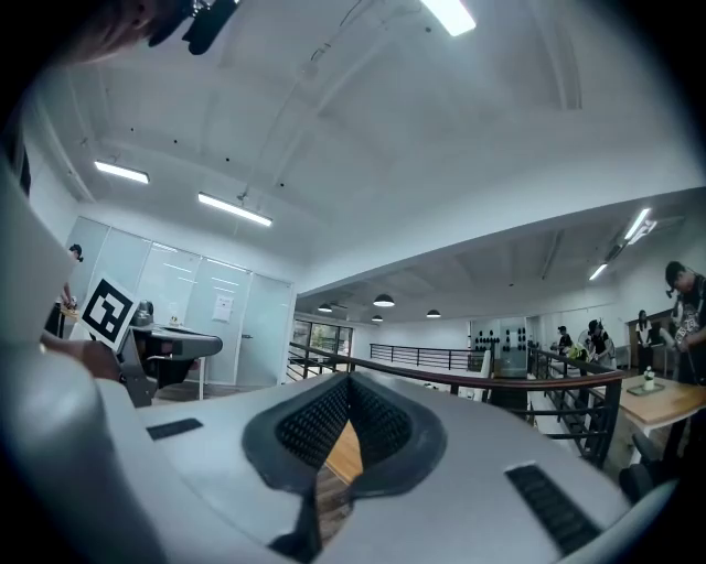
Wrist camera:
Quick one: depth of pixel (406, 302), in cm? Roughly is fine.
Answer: approx. 778 centimetres
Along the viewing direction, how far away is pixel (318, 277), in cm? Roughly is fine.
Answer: approx. 328 centimetres
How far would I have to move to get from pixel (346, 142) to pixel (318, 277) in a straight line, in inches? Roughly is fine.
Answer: approx. 94 inches
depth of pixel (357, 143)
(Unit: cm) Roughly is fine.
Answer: approx. 194 centimetres
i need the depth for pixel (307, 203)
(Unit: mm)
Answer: approx. 3030 millimetres
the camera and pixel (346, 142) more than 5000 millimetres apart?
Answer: no
